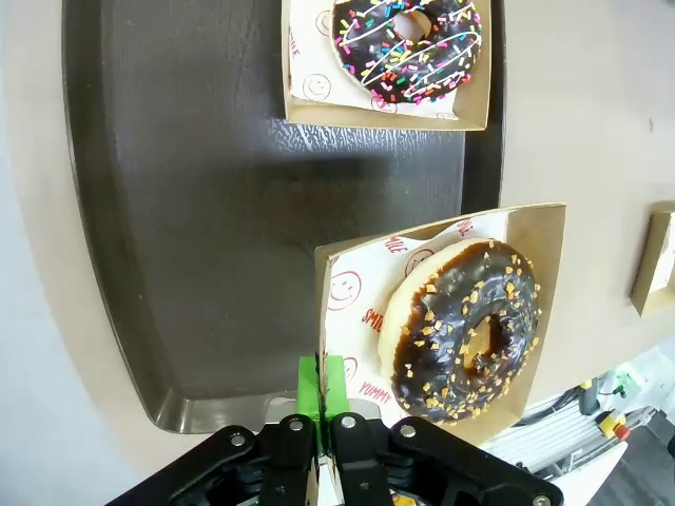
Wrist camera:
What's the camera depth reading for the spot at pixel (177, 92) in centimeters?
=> Close to 21.5 centimeters.
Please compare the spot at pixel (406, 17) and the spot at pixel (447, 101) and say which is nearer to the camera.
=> The closer one is the spot at pixel (406, 17).
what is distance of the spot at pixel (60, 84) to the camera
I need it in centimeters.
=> Looks like 19.4 centimeters.
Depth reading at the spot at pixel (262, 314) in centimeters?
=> Depth: 29.0 centimeters.
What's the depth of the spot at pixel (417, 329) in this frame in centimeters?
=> Somewhere near 14.4 centimeters.
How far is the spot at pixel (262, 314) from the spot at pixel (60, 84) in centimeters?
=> About 22.9 centimeters.
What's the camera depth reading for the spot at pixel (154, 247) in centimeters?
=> 25.0 centimeters.
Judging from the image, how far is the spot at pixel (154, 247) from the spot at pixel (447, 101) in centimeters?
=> Best guess: 22.6 centimeters.
